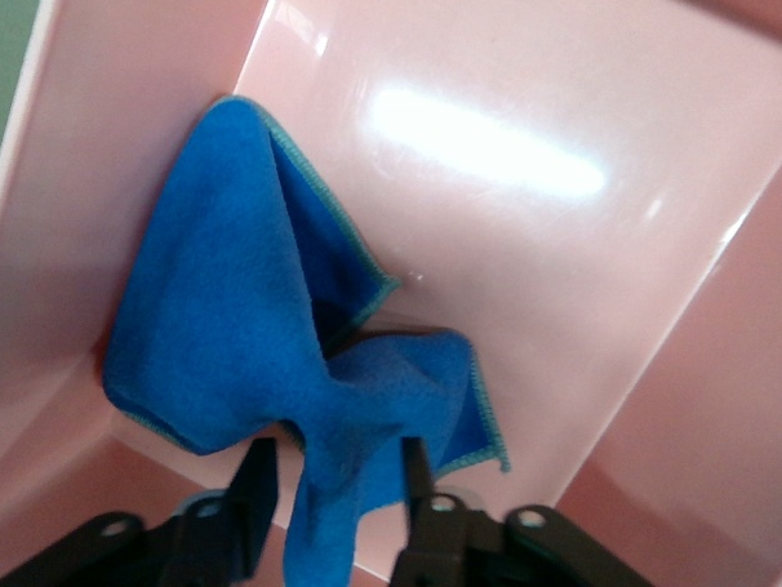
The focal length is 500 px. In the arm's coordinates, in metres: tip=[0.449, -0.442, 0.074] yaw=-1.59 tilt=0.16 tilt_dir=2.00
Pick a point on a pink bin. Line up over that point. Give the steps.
Pink bin: pixel (547, 145)
Spot straight below the gripper: (339, 461)
Error right in the image ≈ 0.076 m
Error up in the image ≈ 0.105 m
Image right, in the arm's axes = (cos(yaw), sin(yaw)) = (cos(-1.59), sin(-1.59)) = (-0.019, -1.000)
Image up, in the arm's axes = (-sin(yaw), cos(yaw)) = (1.000, -0.019)
Move = error right × image right + error up × image up = 0.076 × (-0.019, -1.000) + 0.105 × (1.000, -0.019) = (0.104, -0.078) m
New position = tip + move = (0.449, -0.442) + (0.104, -0.078) = (0.553, -0.520) m
Length of the move = √(0.104² + (-0.078)²) = 0.130 m
Lined up before the move (within 0.02 m)? 0.130 ≥ 0.02, so no
